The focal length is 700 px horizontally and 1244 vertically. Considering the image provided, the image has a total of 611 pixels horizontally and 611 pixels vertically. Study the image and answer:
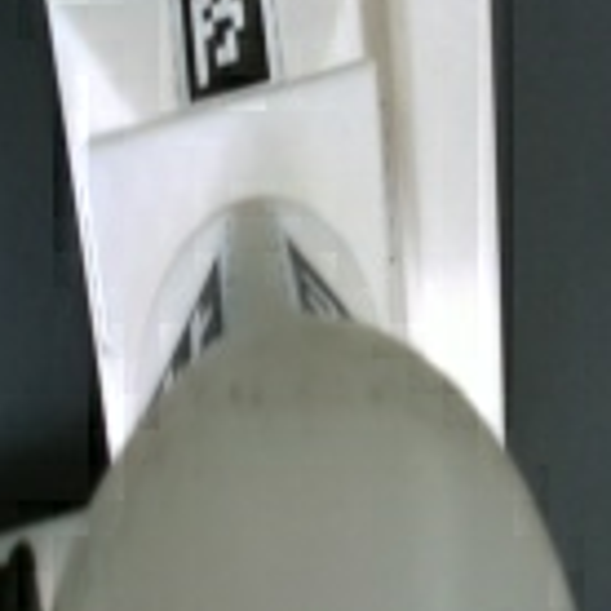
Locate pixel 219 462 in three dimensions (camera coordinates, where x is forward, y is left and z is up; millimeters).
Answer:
(64, 8, -8)

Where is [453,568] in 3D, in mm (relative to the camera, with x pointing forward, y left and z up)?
(64, -13, -13)

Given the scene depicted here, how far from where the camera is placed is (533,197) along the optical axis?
208 millimetres

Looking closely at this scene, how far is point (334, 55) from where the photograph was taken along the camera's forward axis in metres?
0.17

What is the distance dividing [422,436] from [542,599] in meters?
0.01

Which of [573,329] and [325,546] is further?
[573,329]

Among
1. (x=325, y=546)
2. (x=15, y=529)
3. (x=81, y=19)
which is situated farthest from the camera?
(x=15, y=529)

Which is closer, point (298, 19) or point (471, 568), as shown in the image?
point (471, 568)

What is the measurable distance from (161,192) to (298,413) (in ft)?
0.24

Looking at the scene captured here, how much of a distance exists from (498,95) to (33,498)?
5.88 inches

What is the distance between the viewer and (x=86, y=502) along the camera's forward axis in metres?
0.21

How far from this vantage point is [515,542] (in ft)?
0.22

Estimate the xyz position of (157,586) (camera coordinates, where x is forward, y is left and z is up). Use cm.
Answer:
(6.2, 1.3, -1.4)

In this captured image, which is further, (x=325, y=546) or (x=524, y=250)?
(x=524, y=250)

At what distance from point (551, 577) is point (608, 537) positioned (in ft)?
0.60

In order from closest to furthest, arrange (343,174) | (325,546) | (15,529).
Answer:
(325,546) → (343,174) → (15,529)

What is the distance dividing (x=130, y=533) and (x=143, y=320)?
7.2cm

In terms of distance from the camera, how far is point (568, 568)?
9.21 inches

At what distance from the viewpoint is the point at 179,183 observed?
0.13 meters

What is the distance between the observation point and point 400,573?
0.06 metres

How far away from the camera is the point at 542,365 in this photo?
0.22 meters

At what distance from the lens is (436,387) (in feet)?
0.23
